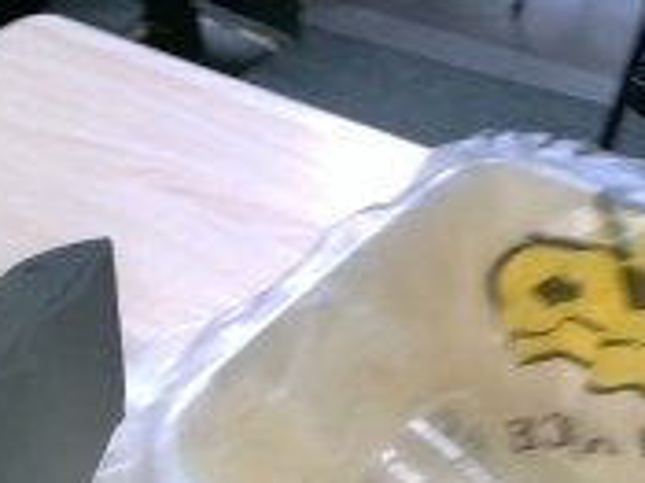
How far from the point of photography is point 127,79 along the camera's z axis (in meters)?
0.596

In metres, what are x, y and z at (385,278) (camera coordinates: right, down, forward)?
(0.022, 0.013, 0.283)

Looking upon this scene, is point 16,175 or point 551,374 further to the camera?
point 16,175

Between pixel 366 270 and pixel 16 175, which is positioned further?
pixel 16 175

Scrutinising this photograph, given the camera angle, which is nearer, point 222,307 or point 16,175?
point 222,307

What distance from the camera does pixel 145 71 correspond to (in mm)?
602

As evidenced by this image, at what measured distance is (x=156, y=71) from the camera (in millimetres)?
601

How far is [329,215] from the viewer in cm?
47.4

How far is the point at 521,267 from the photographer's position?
28.0cm

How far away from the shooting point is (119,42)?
0.634 meters

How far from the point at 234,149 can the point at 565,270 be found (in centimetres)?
30.3

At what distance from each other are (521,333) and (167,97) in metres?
0.364

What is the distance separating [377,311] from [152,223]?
232 mm

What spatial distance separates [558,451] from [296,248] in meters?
0.203

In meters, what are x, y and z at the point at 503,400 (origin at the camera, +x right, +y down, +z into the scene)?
(0.070, 0.061, 0.307)

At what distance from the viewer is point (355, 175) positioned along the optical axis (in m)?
0.501

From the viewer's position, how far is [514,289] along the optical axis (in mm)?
285

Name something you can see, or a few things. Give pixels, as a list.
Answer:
- bag [451, 403]
